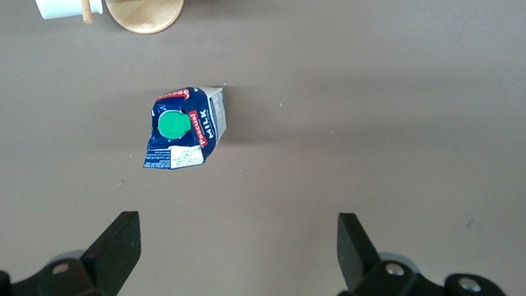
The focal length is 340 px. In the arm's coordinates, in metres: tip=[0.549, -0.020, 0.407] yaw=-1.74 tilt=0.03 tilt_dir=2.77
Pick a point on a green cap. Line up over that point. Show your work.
Green cap: pixel (174, 123)
Going straight down, the gripper lands at: (255, 113)
Error right in the picture ≈ -0.086 m
Error up in the picture ≈ 0.019 m (measured in the arm's xy plane; from this camera angle, the point appears below the landing spot)
Picture right, in the arm's axes = (cos(yaw), sin(yaw)) = (cos(-1.74), sin(-1.74)) = (-0.168, -0.986)
Picture up, in the arm's axes = (-sin(yaw), cos(yaw)) = (0.986, -0.168)
Move = error right · picture right + error up · picture up = -0.086 · (-0.168, -0.986) + 0.019 · (0.986, -0.168) = (0.033, 0.082) m
New position = tip + move = (0.549, -0.020) + (0.033, 0.082) = (0.582, 0.062) m
Distance to move = √(0.033² + 0.082²) = 0.088 m
Lined up before the move (within 0.02 m)? 0.088 ≥ 0.02, so no
